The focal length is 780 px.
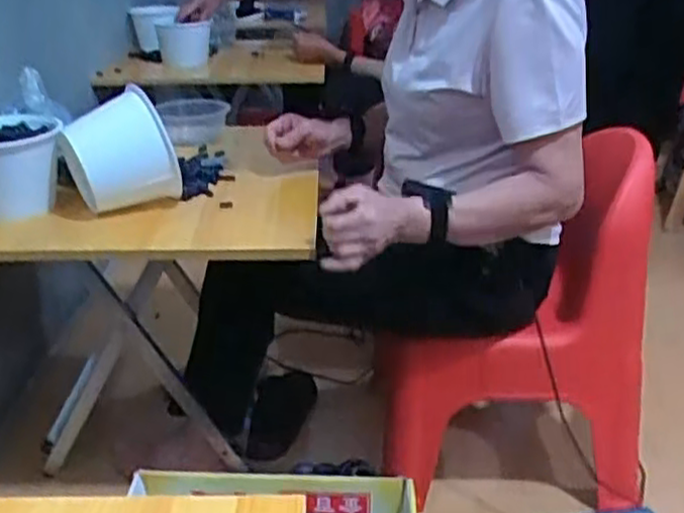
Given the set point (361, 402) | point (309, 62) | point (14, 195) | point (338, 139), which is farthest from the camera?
point (309, 62)

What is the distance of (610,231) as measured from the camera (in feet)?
3.640

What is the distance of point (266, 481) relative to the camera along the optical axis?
103.7cm

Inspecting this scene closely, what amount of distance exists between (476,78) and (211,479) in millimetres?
617

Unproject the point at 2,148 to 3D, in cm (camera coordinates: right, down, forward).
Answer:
(-42.8, -13.6, 95.9)

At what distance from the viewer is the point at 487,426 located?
1.478m

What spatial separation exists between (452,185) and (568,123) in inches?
6.33

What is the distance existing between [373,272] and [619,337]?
16.46 inches

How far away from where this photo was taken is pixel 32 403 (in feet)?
4.972

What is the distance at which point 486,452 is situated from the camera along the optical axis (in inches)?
60.56

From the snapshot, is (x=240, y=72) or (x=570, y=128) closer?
(x=570, y=128)

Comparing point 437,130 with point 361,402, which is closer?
point 437,130

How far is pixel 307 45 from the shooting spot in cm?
193.2

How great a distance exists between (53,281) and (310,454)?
2.061 feet

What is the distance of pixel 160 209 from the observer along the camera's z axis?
1021 mm

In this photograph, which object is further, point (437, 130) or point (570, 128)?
point (437, 130)

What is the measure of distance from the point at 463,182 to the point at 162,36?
122.5cm

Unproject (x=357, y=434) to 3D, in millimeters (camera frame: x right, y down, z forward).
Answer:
(31, 365, 1588)

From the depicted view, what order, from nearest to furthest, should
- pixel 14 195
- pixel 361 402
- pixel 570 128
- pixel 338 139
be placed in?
pixel 570 128 < pixel 14 195 < pixel 338 139 < pixel 361 402

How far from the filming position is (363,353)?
5.023 feet

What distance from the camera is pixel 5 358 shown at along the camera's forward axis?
4.771ft

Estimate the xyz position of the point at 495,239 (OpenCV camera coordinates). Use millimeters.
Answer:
(191, -21, 979)

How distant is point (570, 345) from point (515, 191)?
300mm
